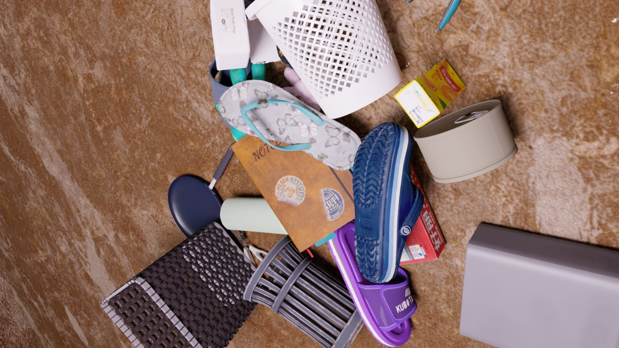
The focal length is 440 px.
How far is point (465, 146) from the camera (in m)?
0.608
